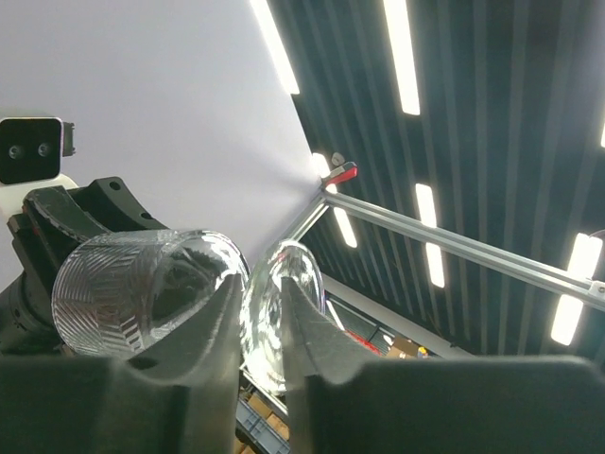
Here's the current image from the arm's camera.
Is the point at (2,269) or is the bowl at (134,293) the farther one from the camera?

Looks like the point at (2,269).

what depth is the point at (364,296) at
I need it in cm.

The depth is 572.0 centimeters.

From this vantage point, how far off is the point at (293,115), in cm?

97.5 centimeters, roughly.

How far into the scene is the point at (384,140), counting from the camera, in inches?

Estimated at 136.4 inches.

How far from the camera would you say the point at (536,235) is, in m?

It's roughly 3.065 meters from the lens.

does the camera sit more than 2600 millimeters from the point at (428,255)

Yes

